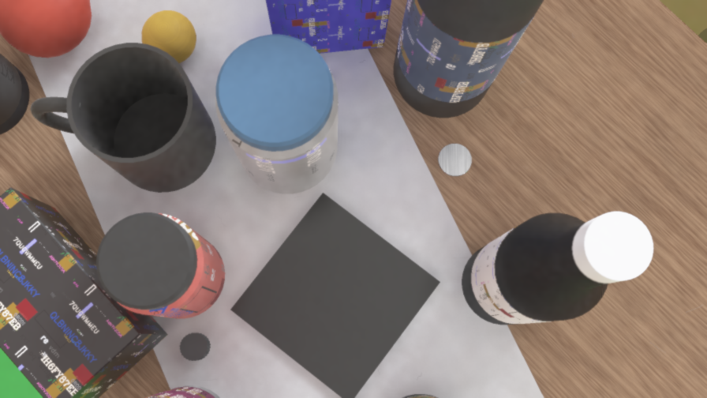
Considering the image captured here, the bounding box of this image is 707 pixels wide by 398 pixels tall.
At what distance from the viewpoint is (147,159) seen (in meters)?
0.467

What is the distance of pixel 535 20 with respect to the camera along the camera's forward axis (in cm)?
59.7

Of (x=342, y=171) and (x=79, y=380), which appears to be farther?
(x=342, y=171)

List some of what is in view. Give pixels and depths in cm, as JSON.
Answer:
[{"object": "mug", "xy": [136, 117], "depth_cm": 56.7}, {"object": "coin", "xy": [454, 159], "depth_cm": 57.2}, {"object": "ball", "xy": [170, 34], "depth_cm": 54.4}, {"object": "jar", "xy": [279, 112], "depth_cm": 43.4}]

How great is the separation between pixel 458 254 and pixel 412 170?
2.81 inches

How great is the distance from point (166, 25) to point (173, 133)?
7.9cm

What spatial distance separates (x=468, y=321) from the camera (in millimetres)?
550

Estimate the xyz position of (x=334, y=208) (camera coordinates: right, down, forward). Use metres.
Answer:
(-0.014, 0.007, 0.558)

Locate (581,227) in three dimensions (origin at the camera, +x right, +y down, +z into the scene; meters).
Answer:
(0.104, 0.013, 0.345)

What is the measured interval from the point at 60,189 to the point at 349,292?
0.228m

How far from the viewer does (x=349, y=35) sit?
55.5 centimetres

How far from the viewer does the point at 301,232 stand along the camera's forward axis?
0.554 m

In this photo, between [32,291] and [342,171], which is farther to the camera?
[342,171]

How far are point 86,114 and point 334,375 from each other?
246 mm

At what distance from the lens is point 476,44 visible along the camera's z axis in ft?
1.426

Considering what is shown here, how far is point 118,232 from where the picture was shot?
0.437 meters

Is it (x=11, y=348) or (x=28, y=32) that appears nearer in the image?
(x=11, y=348)

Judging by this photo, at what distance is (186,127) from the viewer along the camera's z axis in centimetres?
47.3
